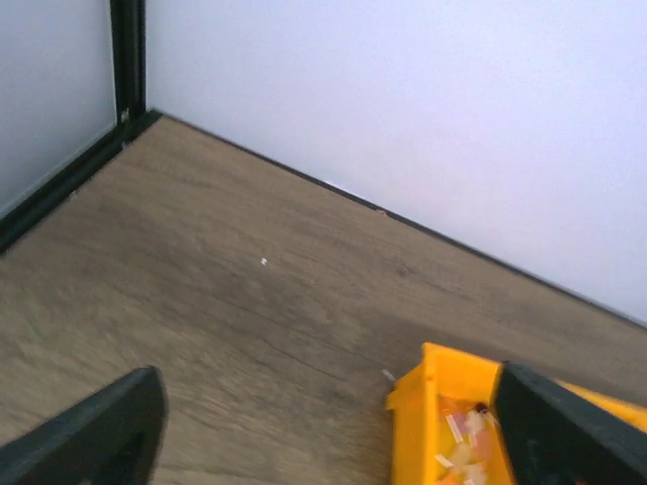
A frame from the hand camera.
The depth of the spot at <261, 109> exceeds that of the spot at <33, 379> by 0.231 m.
Straight-line distance, the spot at <225, 63> to the spot at <354, 350>: 0.387 m.
The scene depth at the spot at <119, 406> is 0.076 m.
The range from the camera to the spot at <225, 63> is 0.502 m.
The distance from the camera to the spot at <226, 211> is 0.476 m.
Seen from the camera, the spot at <385, 419> lies at a depth of 0.379 m.
Measured from the camera, the spot at <354, 350> is 0.416 m away.
